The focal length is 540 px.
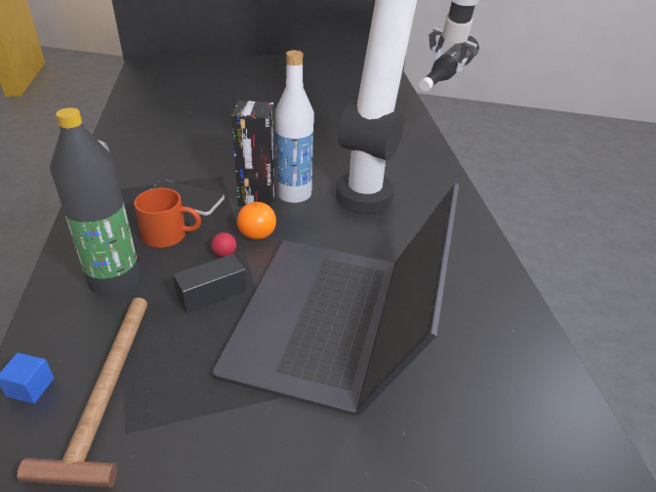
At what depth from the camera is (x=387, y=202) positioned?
3.652ft

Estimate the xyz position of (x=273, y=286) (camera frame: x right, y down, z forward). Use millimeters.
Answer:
(-92, 69, 917)

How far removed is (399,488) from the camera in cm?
66.7

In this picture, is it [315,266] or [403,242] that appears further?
[403,242]

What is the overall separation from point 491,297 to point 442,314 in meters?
0.10

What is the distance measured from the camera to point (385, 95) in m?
0.99

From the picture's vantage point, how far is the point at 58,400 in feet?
2.42

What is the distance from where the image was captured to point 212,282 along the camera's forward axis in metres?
0.87

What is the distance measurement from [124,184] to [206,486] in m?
0.72

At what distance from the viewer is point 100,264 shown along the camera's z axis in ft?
2.80

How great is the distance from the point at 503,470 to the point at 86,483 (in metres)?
0.52

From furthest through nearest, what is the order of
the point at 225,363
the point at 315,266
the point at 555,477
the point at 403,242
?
1. the point at 403,242
2. the point at 315,266
3. the point at 225,363
4. the point at 555,477

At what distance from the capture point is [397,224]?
1091mm

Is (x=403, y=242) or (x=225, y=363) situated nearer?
(x=225, y=363)

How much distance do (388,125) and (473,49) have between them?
49.4cm

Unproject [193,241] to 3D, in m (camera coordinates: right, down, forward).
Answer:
(-0.255, -0.008, 1.019)

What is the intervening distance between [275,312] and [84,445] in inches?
13.03

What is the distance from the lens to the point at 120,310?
2.867 feet

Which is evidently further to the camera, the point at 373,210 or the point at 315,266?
the point at 373,210

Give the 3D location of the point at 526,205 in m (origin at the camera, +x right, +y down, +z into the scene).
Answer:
(0.979, -0.200, 2.676)

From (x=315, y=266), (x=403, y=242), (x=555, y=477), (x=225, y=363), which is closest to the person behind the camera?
(x=555, y=477)

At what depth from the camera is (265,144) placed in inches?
40.25

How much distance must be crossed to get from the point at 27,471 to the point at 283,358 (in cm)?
35.0
